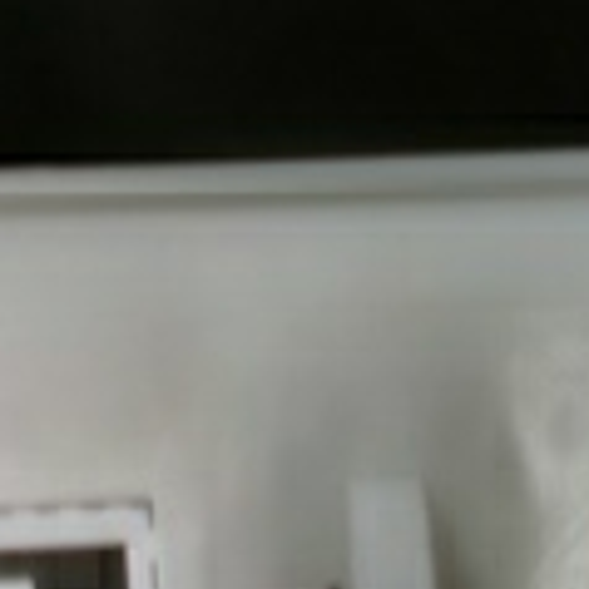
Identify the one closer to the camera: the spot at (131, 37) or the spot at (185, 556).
The spot at (185, 556).
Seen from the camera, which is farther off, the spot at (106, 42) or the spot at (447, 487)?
The spot at (106, 42).
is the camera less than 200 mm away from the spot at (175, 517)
Yes.
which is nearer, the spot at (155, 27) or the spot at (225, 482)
The spot at (225, 482).
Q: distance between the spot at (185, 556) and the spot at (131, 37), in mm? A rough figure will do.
Around 73 mm.
